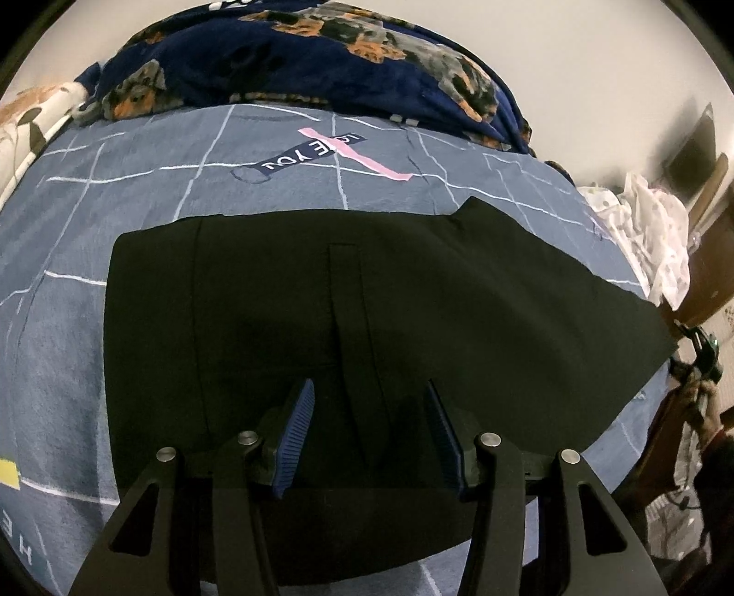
> Compute the depth difference, pixel x=340, y=98 minus pixel x=435, y=206. [cm]
Approximately 4.9cm
> Say the depth of pixel x=322, y=93. [cm]
Approximately 28.7cm
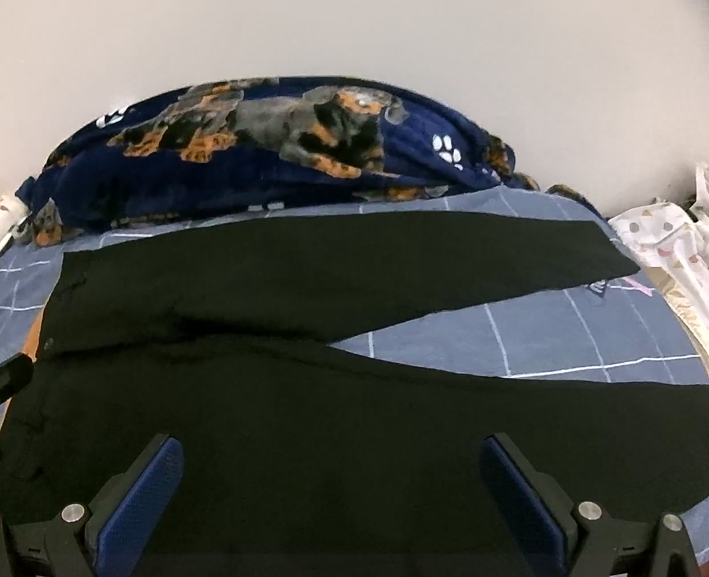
> Compute the depth difference, pixel x=37, y=234 minus pixel x=152, y=500. [cm]
Approximately 33.3cm
> Say the depth of pixel x=595, y=222. [cm]
Approximately 51.3cm
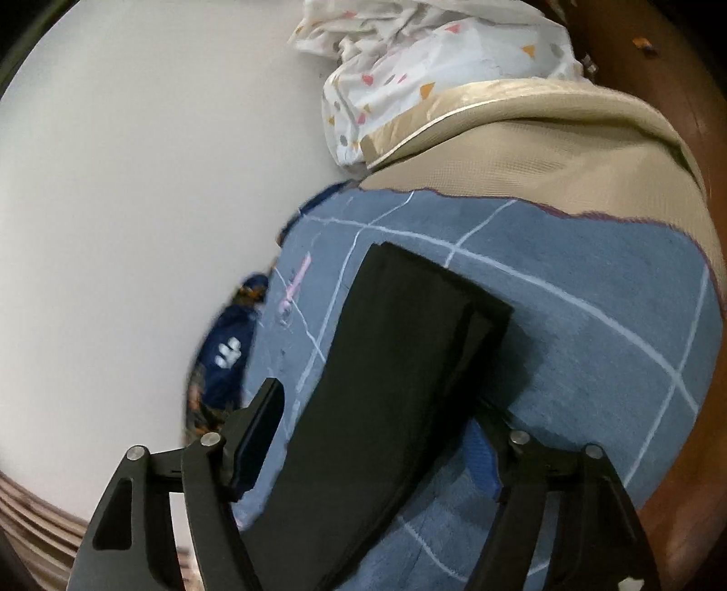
> Say the depth of pixel x=356, y=71. [cm]
Approximately 41.7cm
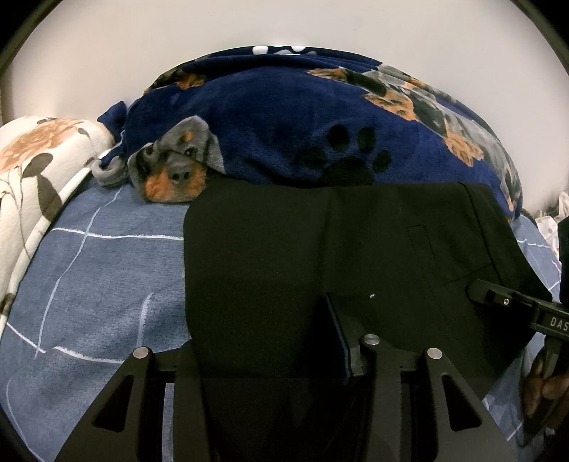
> Say the depth of pixel x=226, y=278. [cm]
Approximately 11.2cm
